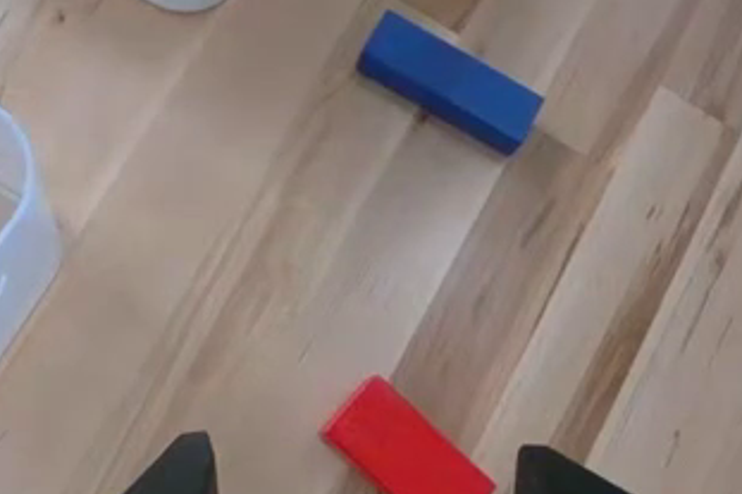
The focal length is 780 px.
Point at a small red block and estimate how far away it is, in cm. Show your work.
Pixel: (406, 461)
Edges: (380, 490), (437, 429)
Size in pixels = sqrt((437 - 380)^2 + (490 - 429)^2) = 83 px
Physical size ≈ 3.0 cm
Distance = focal length * physical size / size in pixels = 780 * 3.0 / 83 = 28.2 cm
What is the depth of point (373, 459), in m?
0.28
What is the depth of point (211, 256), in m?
0.31
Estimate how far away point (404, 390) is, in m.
0.31
